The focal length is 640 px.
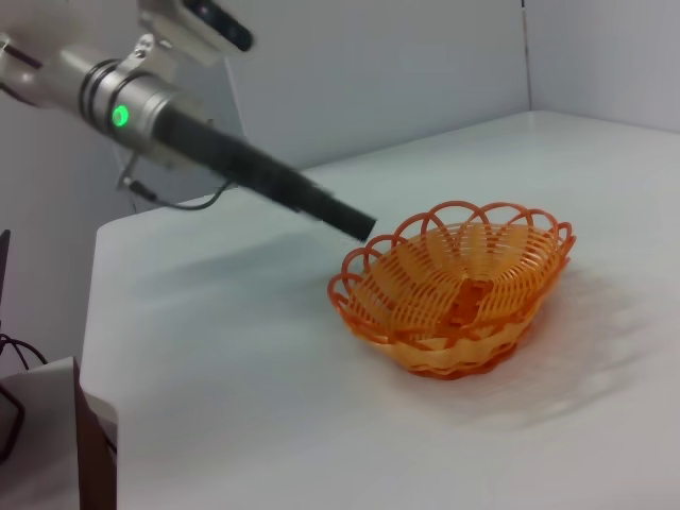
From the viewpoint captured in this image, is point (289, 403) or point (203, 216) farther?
point (203, 216)

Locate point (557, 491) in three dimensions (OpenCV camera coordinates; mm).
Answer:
(84, 94, 260)

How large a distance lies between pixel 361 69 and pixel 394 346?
1.877 ft

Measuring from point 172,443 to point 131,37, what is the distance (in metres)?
0.850

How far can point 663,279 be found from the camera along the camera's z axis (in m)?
0.399

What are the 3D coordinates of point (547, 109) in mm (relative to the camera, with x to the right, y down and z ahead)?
(273, -200, 881)

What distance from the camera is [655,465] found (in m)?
0.262

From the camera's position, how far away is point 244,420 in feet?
1.135

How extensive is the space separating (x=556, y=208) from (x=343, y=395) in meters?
0.286

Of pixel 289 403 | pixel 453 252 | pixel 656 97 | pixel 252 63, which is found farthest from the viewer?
pixel 252 63

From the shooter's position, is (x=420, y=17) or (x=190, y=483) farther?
(x=420, y=17)

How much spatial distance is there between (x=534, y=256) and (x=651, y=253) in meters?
0.094

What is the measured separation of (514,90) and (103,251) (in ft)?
1.909

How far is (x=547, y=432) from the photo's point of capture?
0.293 metres

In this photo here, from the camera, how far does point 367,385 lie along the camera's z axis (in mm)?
355

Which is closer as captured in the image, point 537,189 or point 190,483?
point 190,483

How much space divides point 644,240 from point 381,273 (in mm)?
193

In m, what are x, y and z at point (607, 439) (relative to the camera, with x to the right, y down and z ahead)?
(0.113, 0.079, 0.282)

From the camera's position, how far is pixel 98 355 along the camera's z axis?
17.72 inches

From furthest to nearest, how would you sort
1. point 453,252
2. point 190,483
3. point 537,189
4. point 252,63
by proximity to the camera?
point 252,63 > point 537,189 > point 453,252 > point 190,483

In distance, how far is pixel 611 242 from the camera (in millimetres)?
462

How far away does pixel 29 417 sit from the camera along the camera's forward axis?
0.793 metres

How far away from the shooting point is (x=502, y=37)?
2.851ft
